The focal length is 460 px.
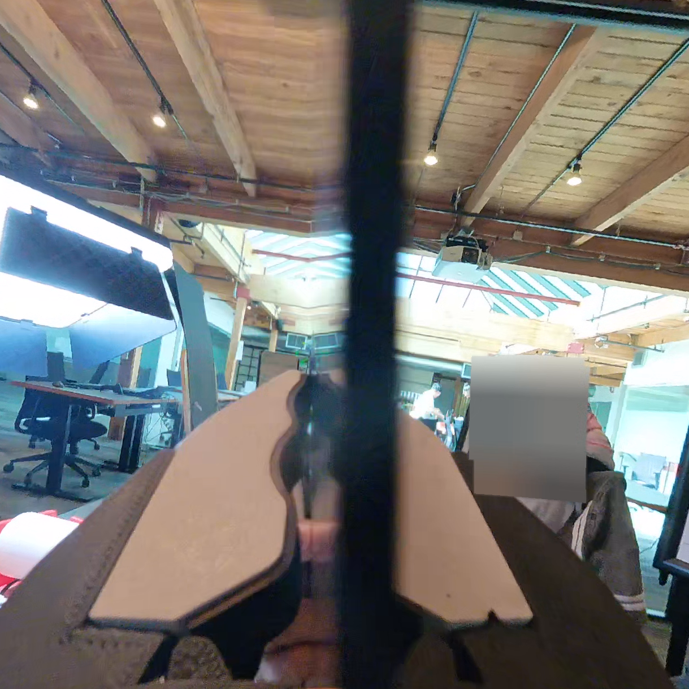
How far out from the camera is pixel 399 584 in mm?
64

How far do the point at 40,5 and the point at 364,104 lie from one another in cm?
473.7

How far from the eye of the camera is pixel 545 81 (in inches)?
135.96

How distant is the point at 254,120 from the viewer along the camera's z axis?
451.8 centimetres

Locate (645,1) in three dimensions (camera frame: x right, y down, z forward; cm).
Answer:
(133.6, -149.1, 242.1)

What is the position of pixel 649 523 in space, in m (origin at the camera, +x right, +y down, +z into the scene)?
(2.690, 1.658, 4.048)

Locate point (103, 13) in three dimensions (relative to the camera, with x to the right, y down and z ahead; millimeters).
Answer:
(-1750, -2284, 3518)

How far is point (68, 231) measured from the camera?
442 mm

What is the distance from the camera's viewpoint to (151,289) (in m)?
0.51

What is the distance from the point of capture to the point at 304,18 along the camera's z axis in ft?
10.87

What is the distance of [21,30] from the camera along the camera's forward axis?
132.59 inches

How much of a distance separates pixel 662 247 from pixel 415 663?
6.28 metres

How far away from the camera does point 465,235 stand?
5039mm

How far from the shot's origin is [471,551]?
71 mm
